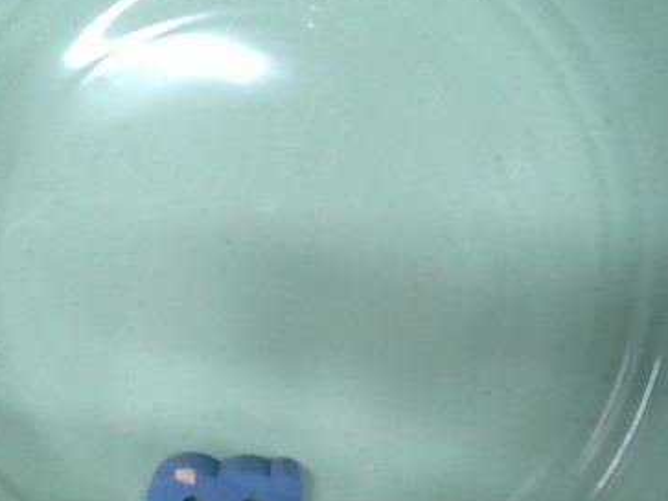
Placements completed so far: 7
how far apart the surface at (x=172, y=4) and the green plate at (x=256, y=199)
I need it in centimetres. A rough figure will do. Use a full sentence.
Between the surface at (x=172, y=4) and the green plate at (x=256, y=199), the distance is 4 cm.
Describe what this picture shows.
A close view of a pale green, faintly speckled surface with curved, shiny rim-like edges and a bright reflection, with a blue scalloped object partly visible at the bottom.
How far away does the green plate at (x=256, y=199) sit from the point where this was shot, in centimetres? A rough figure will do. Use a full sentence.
The distance between the lens and the green plate at (x=256, y=199) is 16 cm.
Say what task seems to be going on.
No clear task can be made out from this view.
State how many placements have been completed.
7 placements
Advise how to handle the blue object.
Bring it fully into view first, then grip it gently by its sides.
